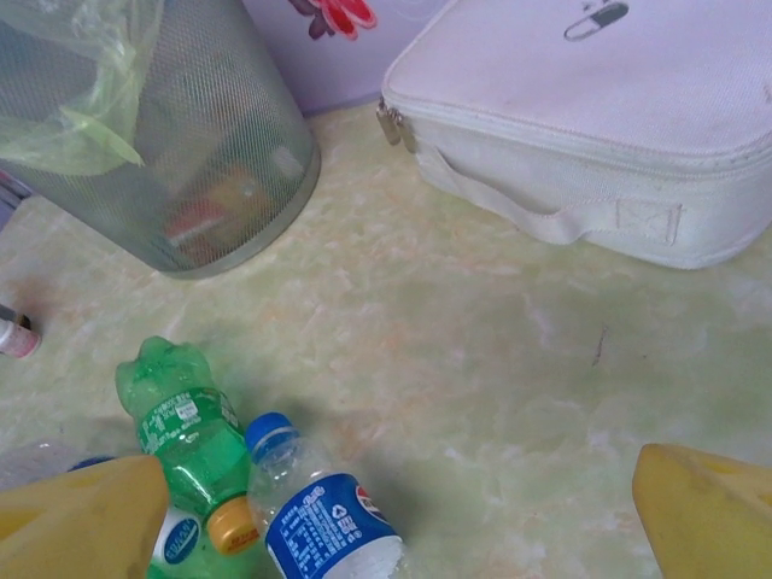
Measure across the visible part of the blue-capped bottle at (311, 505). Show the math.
Actual size ≈ 5.3 cm
Edges: (264, 541), (353, 475)
Apparent size = √((353 - 264)² + (541 - 475)²) = 111 px
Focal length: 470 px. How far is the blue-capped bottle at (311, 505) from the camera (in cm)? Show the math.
Depth = focal length × actual size / apparent size = 470 × 5.3 / 111 = 22.4 cm
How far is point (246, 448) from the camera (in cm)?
28.9
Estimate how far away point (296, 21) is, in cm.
47.1
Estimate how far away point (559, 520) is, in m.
0.237
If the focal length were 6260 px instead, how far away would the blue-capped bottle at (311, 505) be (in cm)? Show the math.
Depth = focal length × actual size / apparent size = 6260 × 5.3 / 111 = 298.9 cm
